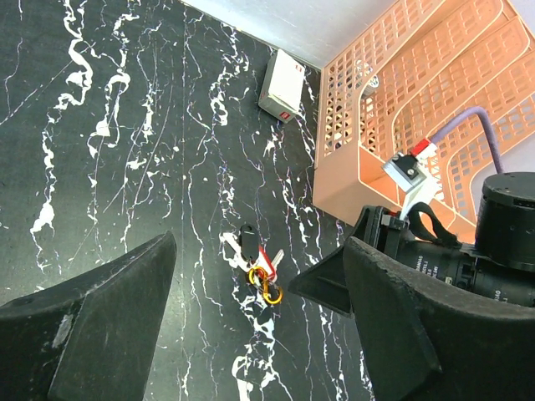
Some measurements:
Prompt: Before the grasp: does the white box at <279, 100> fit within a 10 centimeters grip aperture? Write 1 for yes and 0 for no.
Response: 1

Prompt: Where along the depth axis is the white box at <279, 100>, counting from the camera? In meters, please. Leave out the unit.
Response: 0.478

